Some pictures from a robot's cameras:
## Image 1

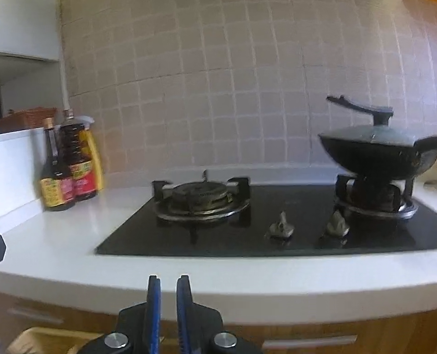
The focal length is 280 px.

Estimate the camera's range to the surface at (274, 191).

Somewhere near 28.3 inches.

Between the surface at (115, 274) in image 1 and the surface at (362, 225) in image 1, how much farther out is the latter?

4.4 inches farther.

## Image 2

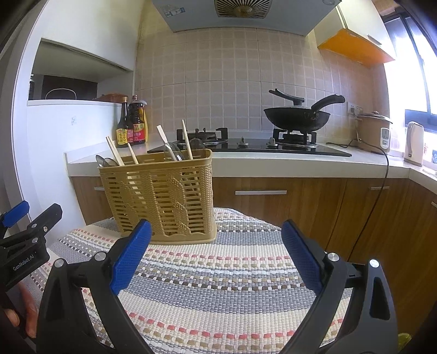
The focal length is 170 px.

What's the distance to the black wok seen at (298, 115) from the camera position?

It's 21.5 inches away.

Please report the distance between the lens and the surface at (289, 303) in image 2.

Looks like 5.7 inches.

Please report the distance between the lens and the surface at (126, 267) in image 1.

I'd say 14.8 inches.

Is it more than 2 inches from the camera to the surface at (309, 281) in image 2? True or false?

true

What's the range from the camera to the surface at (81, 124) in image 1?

Its depth is about 30.6 inches.

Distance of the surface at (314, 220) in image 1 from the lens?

About 20.0 inches.

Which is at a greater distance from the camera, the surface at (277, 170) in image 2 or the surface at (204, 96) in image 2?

the surface at (204, 96) in image 2

